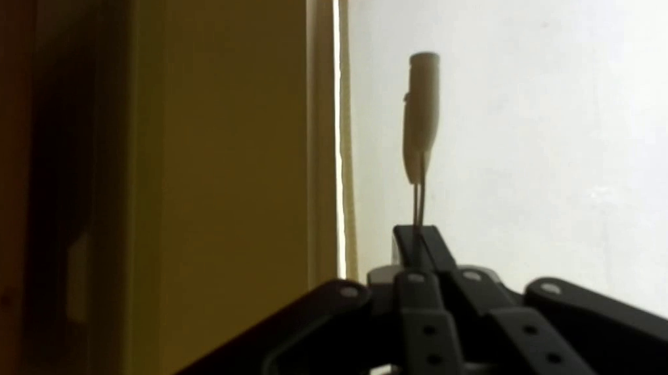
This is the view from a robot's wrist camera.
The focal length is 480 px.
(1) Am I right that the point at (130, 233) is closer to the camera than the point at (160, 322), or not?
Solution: No
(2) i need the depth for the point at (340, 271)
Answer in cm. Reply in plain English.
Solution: 25.2 cm.
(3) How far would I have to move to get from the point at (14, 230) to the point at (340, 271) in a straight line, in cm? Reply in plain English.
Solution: I'd say 25.2 cm.
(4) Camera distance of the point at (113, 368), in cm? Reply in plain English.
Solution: It's roughly 40.9 cm from the lens.
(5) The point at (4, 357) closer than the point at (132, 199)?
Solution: Yes
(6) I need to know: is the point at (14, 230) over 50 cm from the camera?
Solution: No
